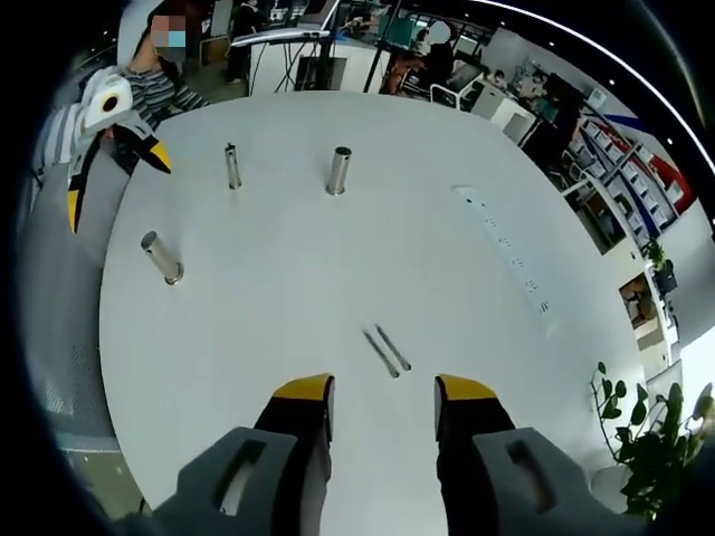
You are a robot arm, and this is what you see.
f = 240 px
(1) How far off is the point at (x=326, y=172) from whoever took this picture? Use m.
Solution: 0.320 m
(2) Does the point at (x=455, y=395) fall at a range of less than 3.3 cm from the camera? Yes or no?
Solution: no
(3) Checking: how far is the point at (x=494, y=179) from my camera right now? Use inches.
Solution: 18.3 in
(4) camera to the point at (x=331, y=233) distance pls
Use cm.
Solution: 26.8 cm
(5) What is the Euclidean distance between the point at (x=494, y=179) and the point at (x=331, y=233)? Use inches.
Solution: 16.5 in
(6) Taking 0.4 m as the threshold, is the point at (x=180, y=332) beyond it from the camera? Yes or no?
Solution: no
